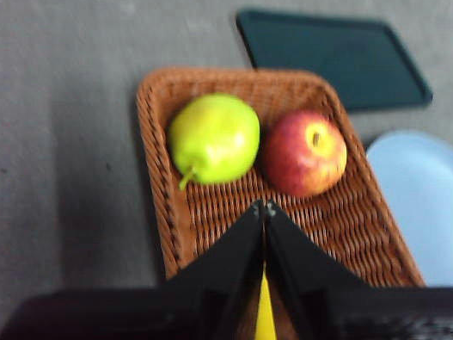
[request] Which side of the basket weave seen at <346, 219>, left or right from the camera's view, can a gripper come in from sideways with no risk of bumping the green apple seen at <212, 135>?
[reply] right
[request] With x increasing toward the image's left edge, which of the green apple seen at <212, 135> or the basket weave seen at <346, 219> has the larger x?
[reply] the green apple
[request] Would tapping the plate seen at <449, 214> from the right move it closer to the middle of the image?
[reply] yes
